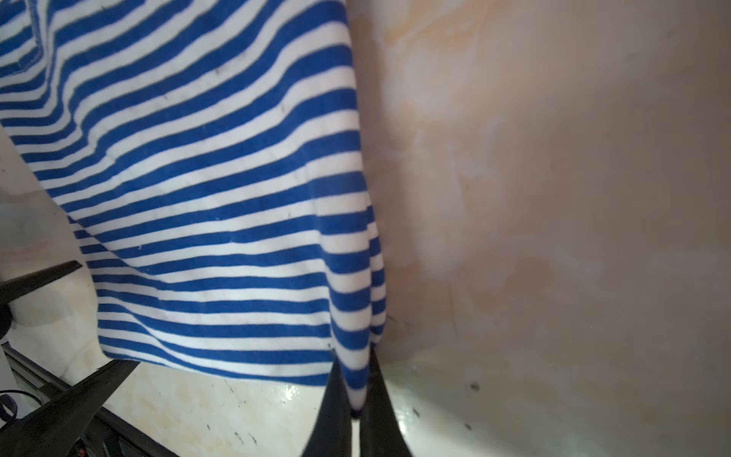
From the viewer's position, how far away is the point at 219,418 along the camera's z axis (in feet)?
0.521

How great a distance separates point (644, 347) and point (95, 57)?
0.193m

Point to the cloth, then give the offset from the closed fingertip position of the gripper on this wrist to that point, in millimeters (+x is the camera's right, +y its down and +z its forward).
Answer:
(217,197), offset (-50, -58, 0)

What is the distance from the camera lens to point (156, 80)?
0.090 m

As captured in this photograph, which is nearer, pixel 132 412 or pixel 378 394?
pixel 378 394

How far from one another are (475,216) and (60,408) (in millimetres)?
222

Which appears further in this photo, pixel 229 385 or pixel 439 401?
pixel 229 385

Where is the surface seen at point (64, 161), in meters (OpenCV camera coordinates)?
(-0.151, -0.028, 0.132)

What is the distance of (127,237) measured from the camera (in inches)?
5.03

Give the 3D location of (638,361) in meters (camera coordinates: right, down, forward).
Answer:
(0.068, 0.032, 0.062)

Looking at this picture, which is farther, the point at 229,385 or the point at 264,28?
the point at 229,385

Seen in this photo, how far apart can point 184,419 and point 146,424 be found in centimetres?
7.5

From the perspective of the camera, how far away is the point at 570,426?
2.81 inches

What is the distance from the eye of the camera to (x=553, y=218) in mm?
63

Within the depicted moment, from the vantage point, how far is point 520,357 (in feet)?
0.241

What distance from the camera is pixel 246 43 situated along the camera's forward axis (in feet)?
0.236

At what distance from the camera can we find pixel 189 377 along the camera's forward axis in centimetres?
16.2

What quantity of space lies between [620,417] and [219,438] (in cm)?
20.3
